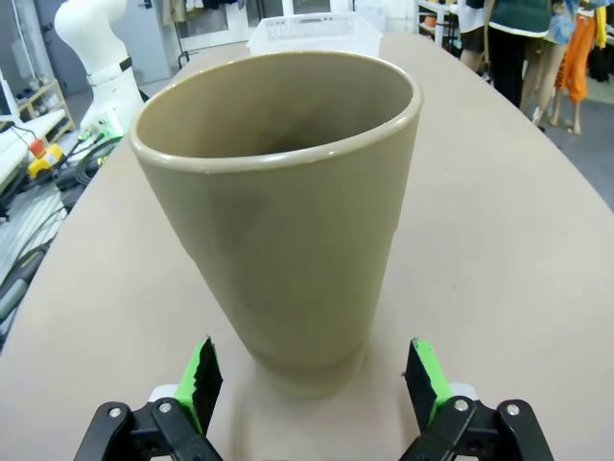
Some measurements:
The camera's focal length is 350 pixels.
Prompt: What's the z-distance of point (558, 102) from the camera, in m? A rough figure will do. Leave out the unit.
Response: 2.11

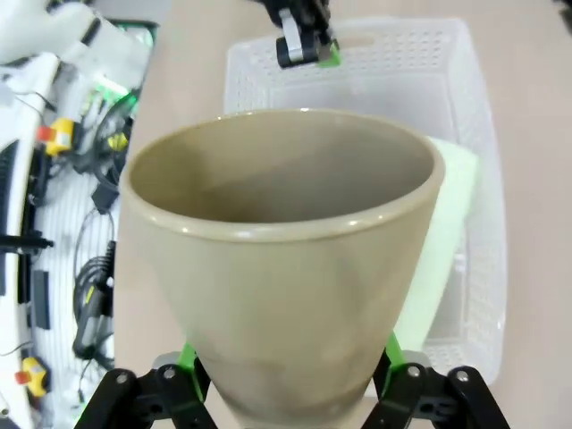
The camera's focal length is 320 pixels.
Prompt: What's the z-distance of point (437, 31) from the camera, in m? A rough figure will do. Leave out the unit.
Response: 0.21

